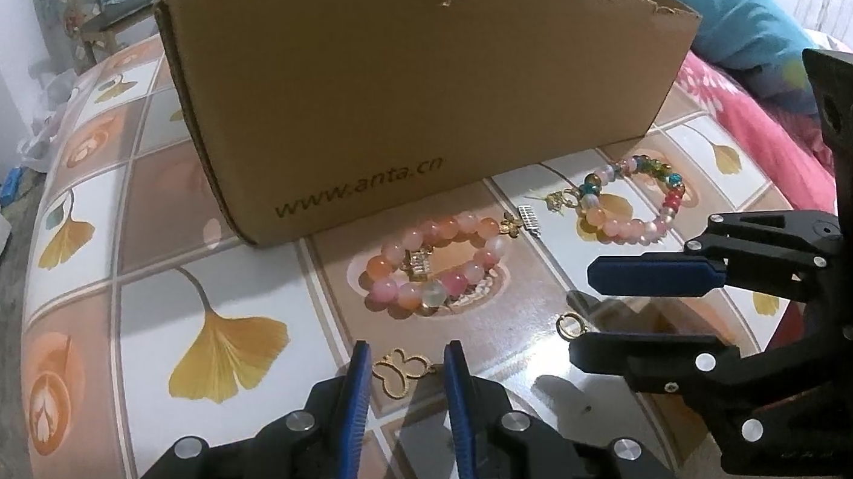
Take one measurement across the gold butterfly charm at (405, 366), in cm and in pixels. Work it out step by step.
Actual span ≈ 1.8 cm
Opposite edges: (382, 386), (419, 355)
Span in the image = √((419 − 382)² + (386 − 355)²) = 48 px
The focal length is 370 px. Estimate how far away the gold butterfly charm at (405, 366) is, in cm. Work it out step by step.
Depth = focal length × actual span / span in the image = 370 × 1.8 / 48 = 13.9 cm
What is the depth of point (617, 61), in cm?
15.4
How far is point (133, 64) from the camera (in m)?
0.28
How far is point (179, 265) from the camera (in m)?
0.15
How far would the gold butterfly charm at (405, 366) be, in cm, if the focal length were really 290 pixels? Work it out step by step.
Depth = focal length × actual span / span in the image = 290 × 1.8 / 48 = 10.9 cm
